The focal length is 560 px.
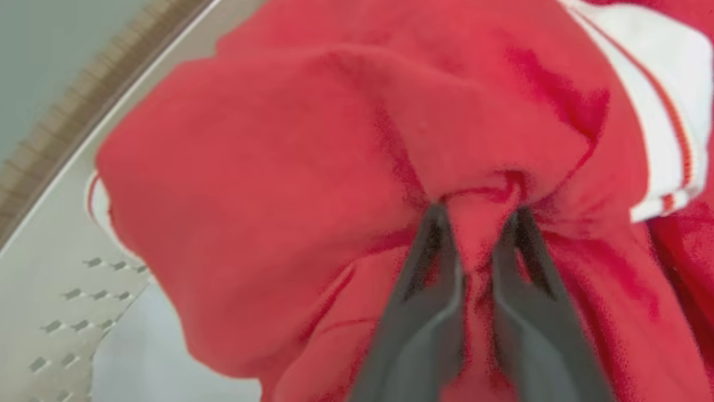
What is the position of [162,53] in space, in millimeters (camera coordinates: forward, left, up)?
(199, 64, 50)

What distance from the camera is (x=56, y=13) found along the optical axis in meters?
0.354

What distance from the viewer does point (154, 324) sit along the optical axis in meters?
0.254

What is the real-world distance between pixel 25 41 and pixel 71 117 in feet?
0.668

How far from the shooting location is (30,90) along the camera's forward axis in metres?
0.349

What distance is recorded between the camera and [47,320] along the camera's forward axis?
216 millimetres

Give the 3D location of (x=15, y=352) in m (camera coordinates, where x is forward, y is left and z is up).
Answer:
(0.208, 0.111, -0.050)

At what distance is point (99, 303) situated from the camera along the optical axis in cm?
23.6

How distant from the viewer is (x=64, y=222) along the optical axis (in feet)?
0.666

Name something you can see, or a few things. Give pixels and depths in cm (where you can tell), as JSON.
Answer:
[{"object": "red clothing", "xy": [374, 79]}, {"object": "laundry basket", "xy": [79, 112], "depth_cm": 19.1}]

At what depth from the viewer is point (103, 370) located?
24.7cm

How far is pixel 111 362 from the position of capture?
248mm
